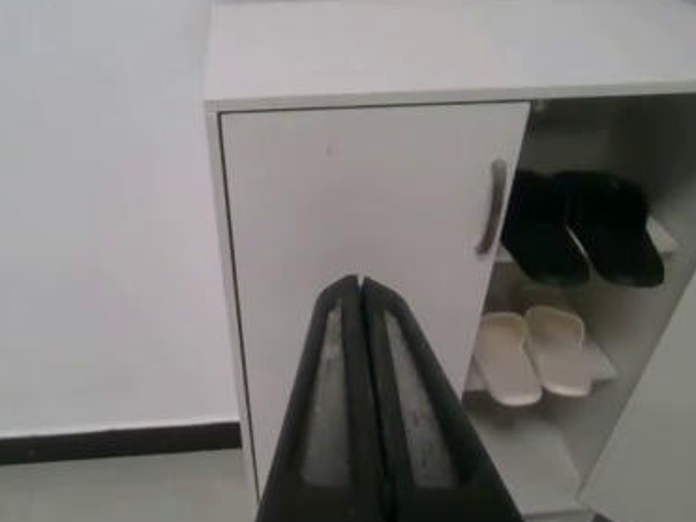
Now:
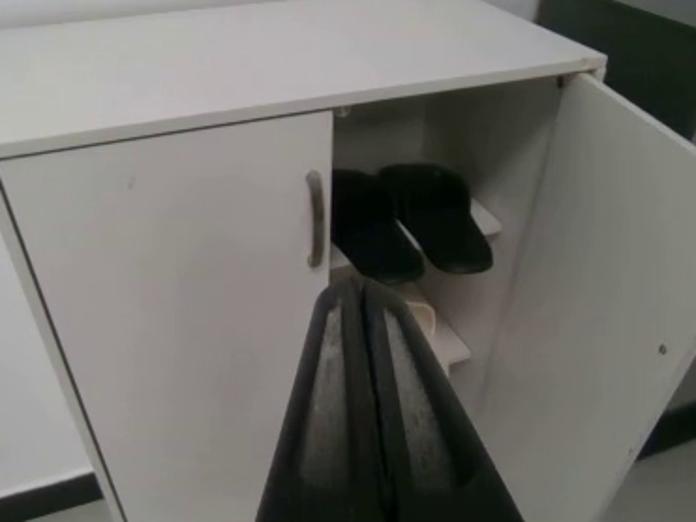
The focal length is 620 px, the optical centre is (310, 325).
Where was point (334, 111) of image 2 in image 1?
[532, 103]
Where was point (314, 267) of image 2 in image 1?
[480, 255]
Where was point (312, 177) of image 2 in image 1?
[497, 166]
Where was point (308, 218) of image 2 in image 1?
[486, 206]
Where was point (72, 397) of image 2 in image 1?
[238, 338]
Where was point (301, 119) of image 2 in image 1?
[498, 107]
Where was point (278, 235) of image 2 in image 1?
[454, 218]
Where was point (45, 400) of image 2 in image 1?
[197, 347]
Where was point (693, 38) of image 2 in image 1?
out of view
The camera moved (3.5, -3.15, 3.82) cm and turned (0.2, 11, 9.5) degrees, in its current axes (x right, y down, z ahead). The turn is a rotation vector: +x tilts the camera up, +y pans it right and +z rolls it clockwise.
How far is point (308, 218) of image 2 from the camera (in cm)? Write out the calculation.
Match in image 1: (486, 206)
Lens distortion: small
With the camera's turn undone = (486, 206) rotated by (-0.2, -11, -9.5) degrees = (342, 195)
Shift in x = 342 - 308 = 34 px
Pixels from centre = 342 - 310 = 32 px
Depth = (focal length * move right - pixels from centre * move ahead) / shift = (620 * 3.5 - 32 * 3.82) / 34 = (2170 - 122.24) / 34 = 2047.76 / 34 = 60.2 cm
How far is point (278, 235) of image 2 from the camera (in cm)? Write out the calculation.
Match in image 1: (454, 218)
Lens distortion: small
With the camera's turn undone = (454, 218) rotated by (-0.2, -11, -9.5) degrees = (314, 211)
Shift in x = 314 - 278 = 36 px
Pixels from centre = 314 - 310 = 4 px
Depth = (focal length * move right - pixels from centre * move ahead) / shift = (620 * 3.5 - 4 * 3.82) / 36 = (2170 - 15.28) / 36 = 2154.72 / 36 = 59.9 cm
